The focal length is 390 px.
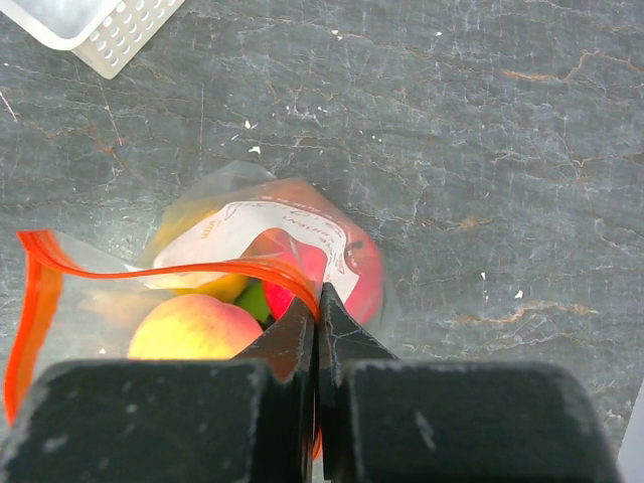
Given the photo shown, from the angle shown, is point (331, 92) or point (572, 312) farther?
point (572, 312)

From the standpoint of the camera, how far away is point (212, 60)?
0.369 m

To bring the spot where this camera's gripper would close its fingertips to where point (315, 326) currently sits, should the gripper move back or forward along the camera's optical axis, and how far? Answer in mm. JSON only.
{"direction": "back", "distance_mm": 43}

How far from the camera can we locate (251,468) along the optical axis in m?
0.033

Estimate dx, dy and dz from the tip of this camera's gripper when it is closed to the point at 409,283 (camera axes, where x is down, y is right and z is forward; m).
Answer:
(0.024, 0.091, 0.251)

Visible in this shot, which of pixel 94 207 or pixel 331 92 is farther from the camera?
pixel 331 92

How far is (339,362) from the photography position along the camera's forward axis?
77mm

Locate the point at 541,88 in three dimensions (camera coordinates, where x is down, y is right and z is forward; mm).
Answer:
(-169, 241, 425)

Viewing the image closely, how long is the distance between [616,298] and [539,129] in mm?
210

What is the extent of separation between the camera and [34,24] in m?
0.269

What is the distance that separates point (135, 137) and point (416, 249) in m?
0.290

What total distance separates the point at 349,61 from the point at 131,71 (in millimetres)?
207

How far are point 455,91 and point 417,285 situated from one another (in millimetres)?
207

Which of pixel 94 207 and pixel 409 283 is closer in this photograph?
pixel 94 207

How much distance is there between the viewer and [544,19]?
42.6 centimetres

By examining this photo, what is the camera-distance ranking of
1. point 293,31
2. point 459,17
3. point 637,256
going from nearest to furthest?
point 293,31, point 459,17, point 637,256

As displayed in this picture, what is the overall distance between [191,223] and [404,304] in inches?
8.77

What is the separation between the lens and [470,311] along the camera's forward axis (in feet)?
1.349

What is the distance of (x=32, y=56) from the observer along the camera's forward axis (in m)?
0.345

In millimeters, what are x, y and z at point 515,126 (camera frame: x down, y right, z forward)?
(-125, 209, 420)

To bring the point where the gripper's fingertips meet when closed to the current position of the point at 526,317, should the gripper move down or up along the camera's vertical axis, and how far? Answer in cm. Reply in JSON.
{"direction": "down", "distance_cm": 6.4}

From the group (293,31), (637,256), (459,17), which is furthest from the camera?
(637,256)

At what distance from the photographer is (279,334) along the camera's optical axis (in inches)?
3.70

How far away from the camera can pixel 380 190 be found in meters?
0.396

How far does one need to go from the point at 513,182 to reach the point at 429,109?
12.1 centimetres

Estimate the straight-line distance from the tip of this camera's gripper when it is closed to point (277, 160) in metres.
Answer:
0.252

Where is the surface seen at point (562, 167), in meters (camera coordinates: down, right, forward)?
(-0.083, 0.266, 0.429)
